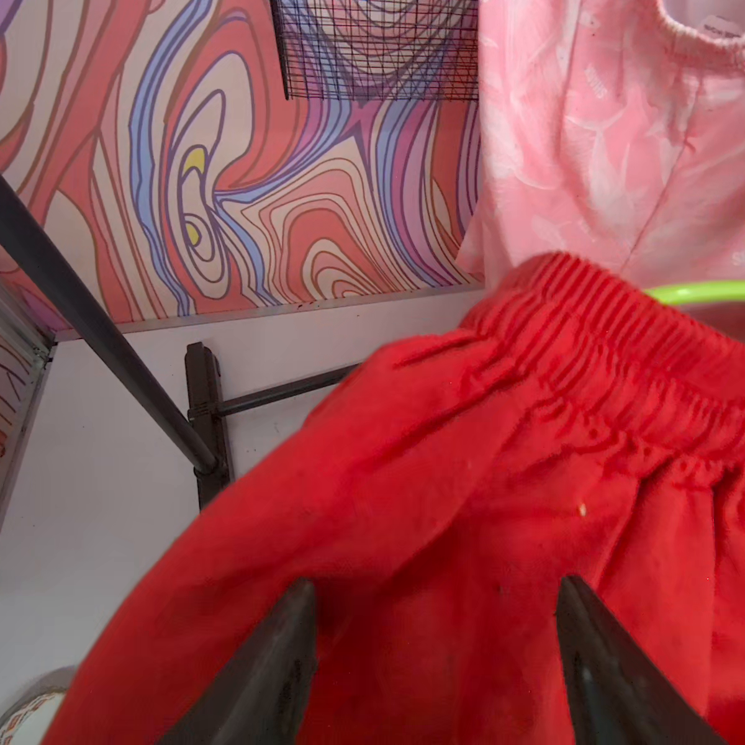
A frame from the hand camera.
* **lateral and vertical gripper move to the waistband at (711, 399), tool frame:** right 8 cm; up 3 cm
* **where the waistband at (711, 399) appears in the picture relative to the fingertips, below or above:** above
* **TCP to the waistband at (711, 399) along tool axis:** 4 cm
